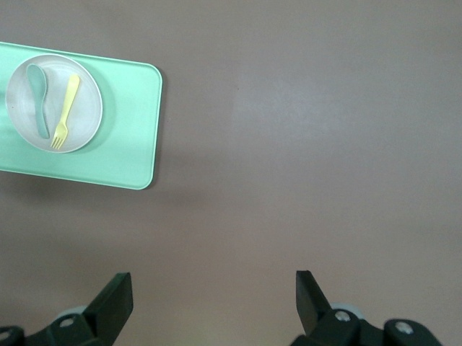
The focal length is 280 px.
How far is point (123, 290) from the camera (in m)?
0.14
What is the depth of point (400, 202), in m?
0.62
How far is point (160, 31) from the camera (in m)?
0.56
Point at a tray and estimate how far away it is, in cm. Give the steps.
Pixel: (130, 122)
Edges: (66, 180), (84, 55)
Apparent size = √((84 - 66)² + (180 - 55)²) = 126 px
Physical size ≈ 27.0 cm
Depth = focal length · physical size / apparent size = 280 · 27.0 / 126 = 60.0 cm
